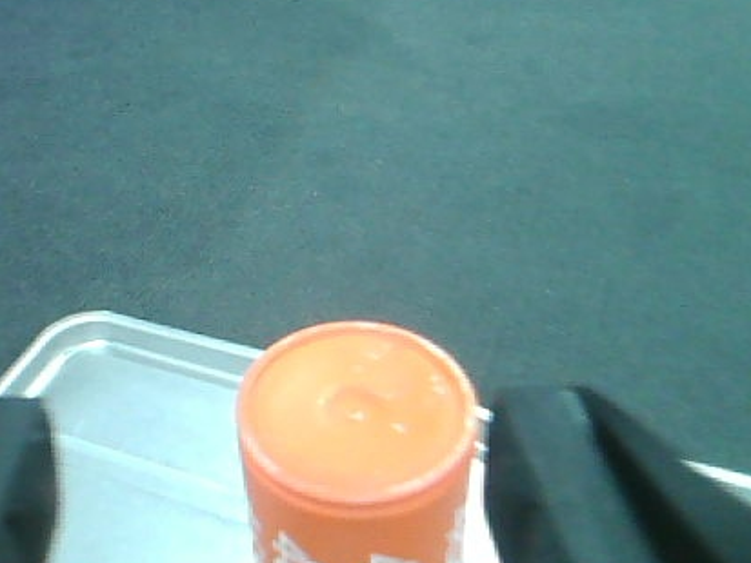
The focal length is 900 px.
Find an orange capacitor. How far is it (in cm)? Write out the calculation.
Location: (357, 411)
Endpoints: (250, 495), (464, 495)
Size in pixels = 464 - 250 = 214 px
Real size ≈ 3.9 cm
Distance from the camera = focal length * real size / size in pixels = 900 * 3.9 / 214 = 16.4 cm
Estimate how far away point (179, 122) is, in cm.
42.4
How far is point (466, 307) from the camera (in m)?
0.307
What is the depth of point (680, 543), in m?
0.075
